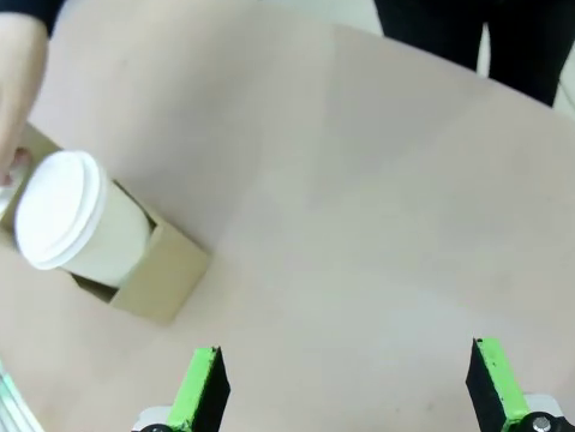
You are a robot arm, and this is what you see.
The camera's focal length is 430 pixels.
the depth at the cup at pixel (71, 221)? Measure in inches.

11.0

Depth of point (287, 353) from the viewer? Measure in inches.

14.4

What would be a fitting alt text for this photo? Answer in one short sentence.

A gripper's view of a table where a hand reaches toward a brown carrier holding a lidded paper cup.

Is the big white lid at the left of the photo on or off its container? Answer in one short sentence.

The white lid is on its container.

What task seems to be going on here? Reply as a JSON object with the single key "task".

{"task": "putting lidded cups into or taking them out of a cardboard carrier"}

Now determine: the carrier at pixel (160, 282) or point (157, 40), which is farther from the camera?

point (157, 40)

